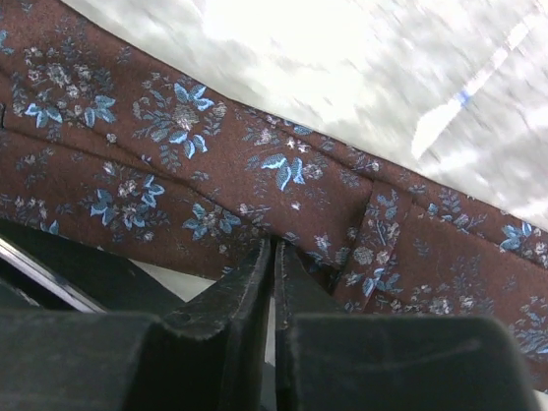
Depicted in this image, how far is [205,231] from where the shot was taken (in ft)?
0.474

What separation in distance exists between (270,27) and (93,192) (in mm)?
87

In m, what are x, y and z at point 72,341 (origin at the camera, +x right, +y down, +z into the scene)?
(-0.017, 0.012, 0.034)

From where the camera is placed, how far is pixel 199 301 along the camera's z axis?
88mm

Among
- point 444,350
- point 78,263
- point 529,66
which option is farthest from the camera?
point 78,263

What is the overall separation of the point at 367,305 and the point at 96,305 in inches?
4.42

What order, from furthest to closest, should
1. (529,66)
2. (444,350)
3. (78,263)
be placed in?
(78,263), (529,66), (444,350)

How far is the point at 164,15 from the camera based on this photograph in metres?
0.138

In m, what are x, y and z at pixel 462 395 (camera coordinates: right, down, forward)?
(0.015, 0.015, 0.030)

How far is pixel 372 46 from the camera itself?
0.134m

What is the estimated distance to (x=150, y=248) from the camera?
0.487 feet

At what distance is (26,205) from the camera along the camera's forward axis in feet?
0.486

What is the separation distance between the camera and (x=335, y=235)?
0.136 m

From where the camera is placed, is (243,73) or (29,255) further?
(29,255)

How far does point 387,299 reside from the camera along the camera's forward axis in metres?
0.141

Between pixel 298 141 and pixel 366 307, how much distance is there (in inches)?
2.59

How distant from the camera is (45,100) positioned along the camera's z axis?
0.455 ft

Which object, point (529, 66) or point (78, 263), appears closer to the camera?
point (529, 66)

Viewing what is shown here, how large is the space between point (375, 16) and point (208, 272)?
0.111m

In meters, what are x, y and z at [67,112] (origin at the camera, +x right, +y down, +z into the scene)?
(-0.073, -0.033, 0.139)

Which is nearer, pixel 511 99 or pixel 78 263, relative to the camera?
pixel 511 99

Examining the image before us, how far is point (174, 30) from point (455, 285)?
13.7 cm

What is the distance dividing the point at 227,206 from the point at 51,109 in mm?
73
